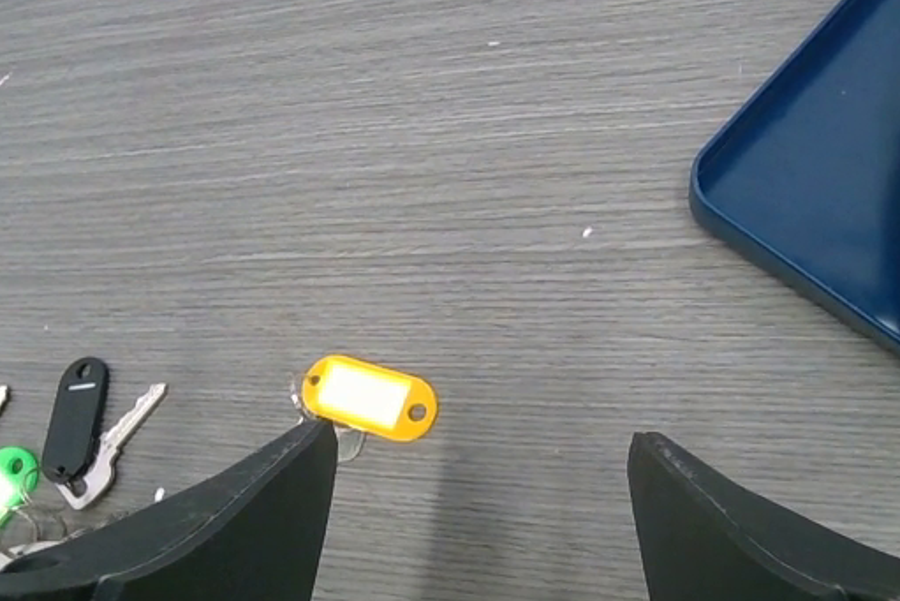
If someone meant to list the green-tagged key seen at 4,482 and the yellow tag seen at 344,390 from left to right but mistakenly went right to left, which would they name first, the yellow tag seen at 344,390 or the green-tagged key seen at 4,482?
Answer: the yellow tag
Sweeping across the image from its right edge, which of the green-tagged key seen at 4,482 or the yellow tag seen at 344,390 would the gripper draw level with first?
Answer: the yellow tag
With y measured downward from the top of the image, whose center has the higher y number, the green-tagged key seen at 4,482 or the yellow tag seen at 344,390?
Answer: the green-tagged key
